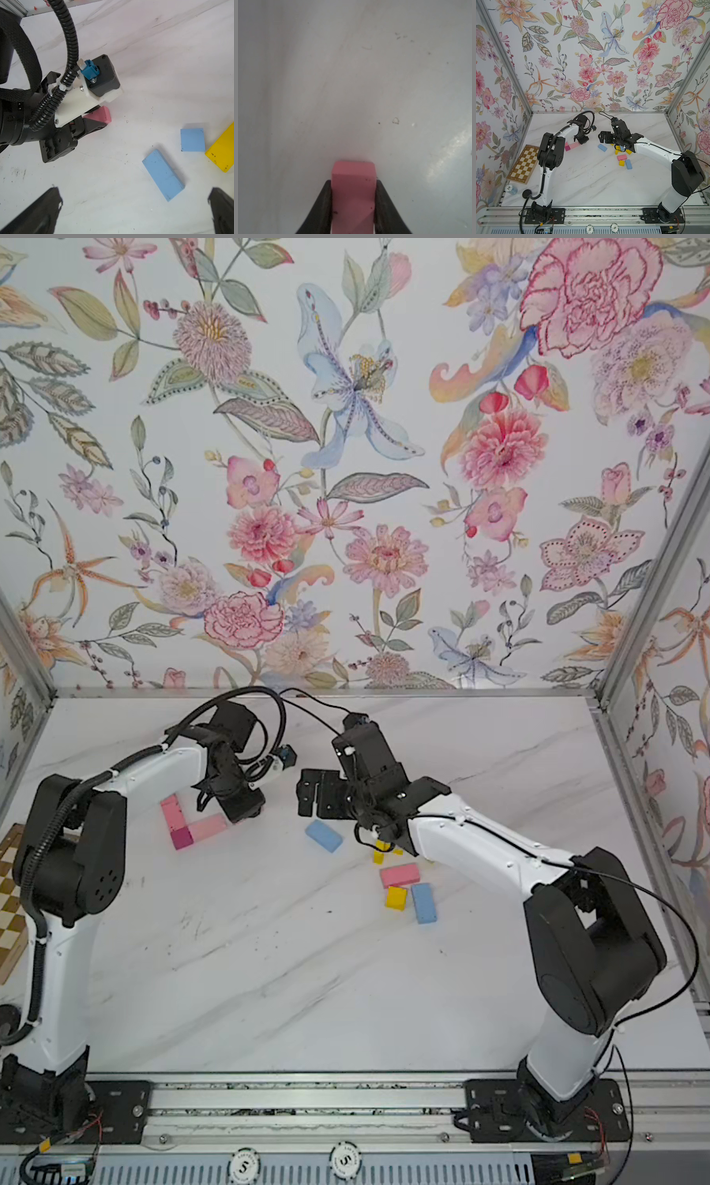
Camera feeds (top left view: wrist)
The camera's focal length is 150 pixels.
**Question:** Need to know: does aligning with the yellow oblong block at (x=232, y=145) require a leftward move of the jaws?
**Answer:** Nope.

**Question:** What forward advance puts the fingertips level with the yellow oblong block at (x=232, y=145) in millimetres? Number only.
**Answer:** 94

**Question:** Does the blue square block at (x=192, y=139) appear on the left or right relative to the tool tip?
**Answer:** right

